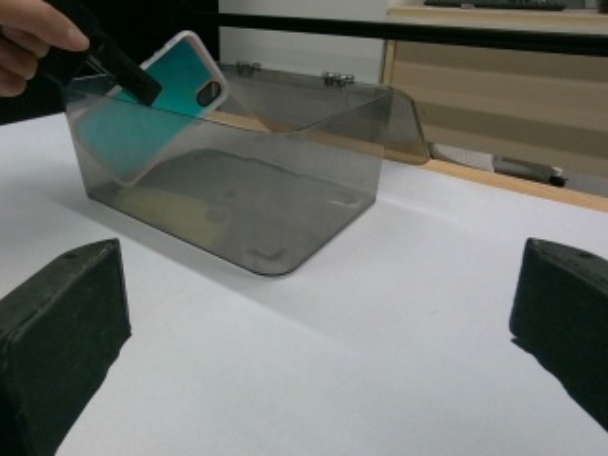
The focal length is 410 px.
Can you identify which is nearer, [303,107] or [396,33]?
[303,107]

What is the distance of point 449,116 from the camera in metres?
1.439

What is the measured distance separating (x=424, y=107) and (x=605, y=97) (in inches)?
19.91

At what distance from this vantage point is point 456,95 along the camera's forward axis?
1.392 meters

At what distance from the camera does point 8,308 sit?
0.199 feet

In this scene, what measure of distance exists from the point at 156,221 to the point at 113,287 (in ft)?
0.785

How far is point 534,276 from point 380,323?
15.7 cm

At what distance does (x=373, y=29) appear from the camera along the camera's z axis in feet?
3.691

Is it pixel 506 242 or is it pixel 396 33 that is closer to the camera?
pixel 506 242

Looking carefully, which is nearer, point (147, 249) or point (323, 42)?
point (147, 249)

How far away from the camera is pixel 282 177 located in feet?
0.777

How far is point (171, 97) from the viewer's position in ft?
1.208

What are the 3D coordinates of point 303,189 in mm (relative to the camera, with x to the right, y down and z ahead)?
(-1, -24, 252)

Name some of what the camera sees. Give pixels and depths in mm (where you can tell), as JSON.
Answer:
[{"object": "clear box", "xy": [261, 190]}, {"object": "case", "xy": [166, 90], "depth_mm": 363}]

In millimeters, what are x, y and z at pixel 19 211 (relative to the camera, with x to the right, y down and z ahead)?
(-239, -14, 332)

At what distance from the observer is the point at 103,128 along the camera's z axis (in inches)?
11.81

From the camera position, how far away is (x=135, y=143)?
284 millimetres

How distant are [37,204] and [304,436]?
0.309 m
